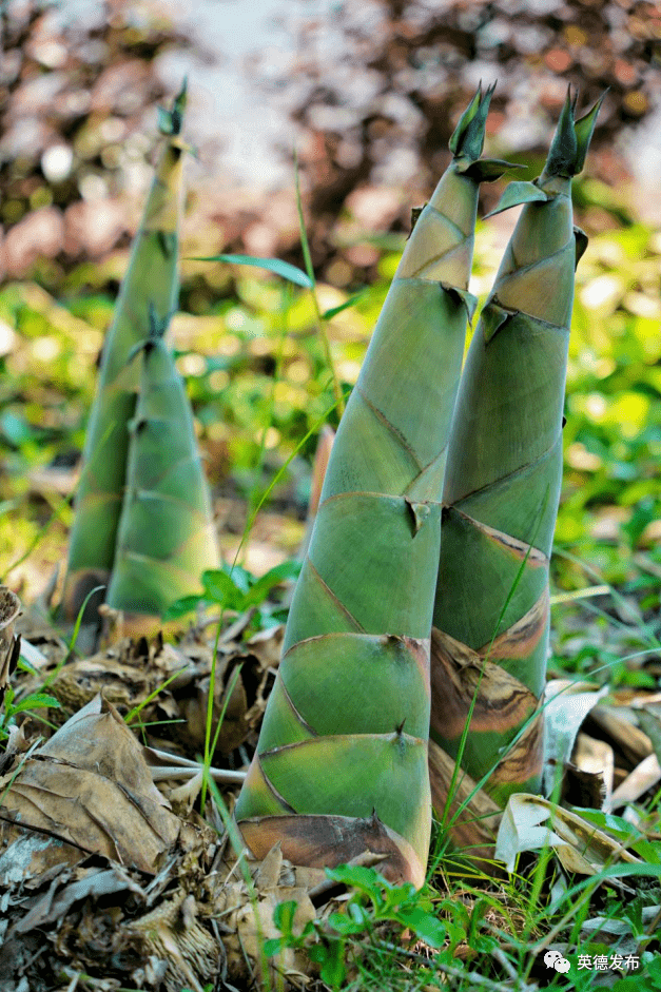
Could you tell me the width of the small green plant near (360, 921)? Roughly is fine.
3in.
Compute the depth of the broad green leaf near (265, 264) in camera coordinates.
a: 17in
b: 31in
b
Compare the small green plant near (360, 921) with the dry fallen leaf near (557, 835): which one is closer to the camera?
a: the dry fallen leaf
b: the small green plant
b
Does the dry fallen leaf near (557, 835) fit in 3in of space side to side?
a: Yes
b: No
a
